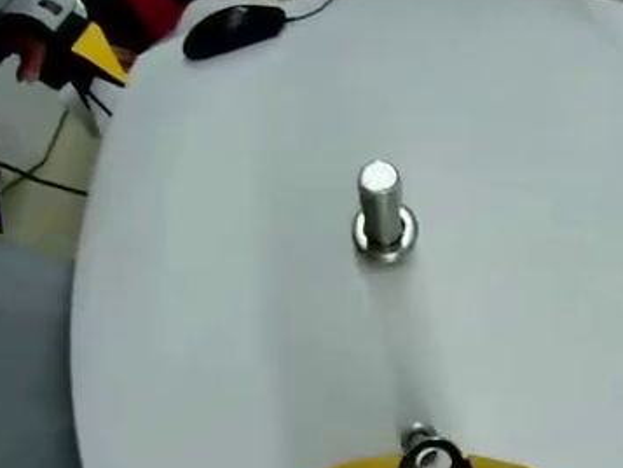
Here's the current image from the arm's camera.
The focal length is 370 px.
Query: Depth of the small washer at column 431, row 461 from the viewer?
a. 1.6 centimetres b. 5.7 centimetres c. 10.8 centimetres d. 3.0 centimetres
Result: c
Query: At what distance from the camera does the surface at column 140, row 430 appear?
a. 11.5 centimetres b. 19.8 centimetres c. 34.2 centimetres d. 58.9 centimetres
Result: b
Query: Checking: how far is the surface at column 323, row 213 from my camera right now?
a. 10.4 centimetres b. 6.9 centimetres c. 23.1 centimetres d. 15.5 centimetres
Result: c
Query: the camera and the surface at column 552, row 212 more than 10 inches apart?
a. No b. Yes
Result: a
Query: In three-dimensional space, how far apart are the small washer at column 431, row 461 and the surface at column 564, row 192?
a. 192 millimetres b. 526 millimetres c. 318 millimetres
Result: a
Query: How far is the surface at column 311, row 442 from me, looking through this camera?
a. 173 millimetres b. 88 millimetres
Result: a
